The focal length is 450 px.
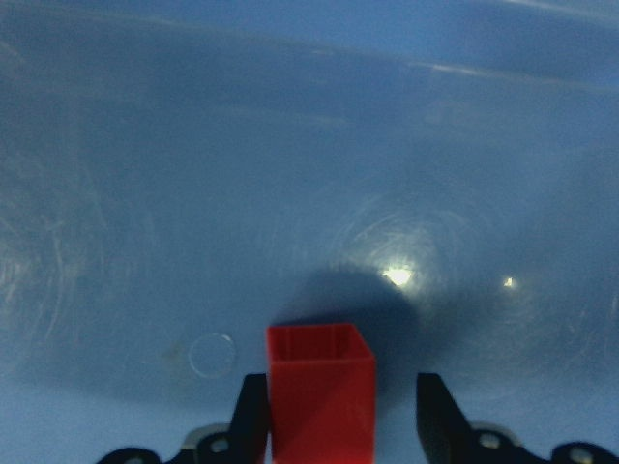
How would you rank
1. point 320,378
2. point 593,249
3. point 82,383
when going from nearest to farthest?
point 320,378, point 82,383, point 593,249

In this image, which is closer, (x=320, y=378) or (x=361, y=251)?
(x=320, y=378)

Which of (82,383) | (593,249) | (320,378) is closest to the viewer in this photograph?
(320,378)

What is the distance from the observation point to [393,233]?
0.16 metres

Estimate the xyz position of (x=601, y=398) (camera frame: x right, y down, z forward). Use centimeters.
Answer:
(11.8, 6.9, 18.3)

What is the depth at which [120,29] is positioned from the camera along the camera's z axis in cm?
13.9

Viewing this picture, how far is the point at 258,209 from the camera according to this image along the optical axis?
0.15 metres

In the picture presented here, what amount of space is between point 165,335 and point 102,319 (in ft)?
0.07

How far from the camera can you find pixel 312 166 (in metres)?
0.15

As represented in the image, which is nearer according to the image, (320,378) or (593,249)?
(320,378)

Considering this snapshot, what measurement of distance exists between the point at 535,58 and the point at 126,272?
0.16 m

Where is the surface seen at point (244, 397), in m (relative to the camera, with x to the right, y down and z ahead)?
(-0.020, 0.049, 0.131)

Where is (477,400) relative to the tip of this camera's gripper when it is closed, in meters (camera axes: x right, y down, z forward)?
(0.052, 0.008, 0.015)

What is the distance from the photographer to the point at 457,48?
0.506 ft

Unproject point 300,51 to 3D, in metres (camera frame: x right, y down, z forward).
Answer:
(-0.004, -0.060, 0.148)

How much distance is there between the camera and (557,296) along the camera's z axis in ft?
0.57

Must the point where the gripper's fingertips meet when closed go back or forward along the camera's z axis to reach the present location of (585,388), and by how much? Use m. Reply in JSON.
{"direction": "forward", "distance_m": 0.021}

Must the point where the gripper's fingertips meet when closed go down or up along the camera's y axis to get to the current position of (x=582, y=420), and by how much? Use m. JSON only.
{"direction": "down", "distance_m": 0.019}

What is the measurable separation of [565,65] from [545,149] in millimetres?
30

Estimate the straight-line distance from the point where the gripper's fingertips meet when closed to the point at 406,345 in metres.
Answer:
0.03

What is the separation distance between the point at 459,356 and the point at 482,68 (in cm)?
10.6

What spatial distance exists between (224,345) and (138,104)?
0.09 meters

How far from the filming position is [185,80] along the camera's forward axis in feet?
0.47

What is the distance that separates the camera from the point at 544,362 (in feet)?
0.58

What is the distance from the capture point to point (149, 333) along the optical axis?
154mm

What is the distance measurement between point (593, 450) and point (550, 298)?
7.9cm
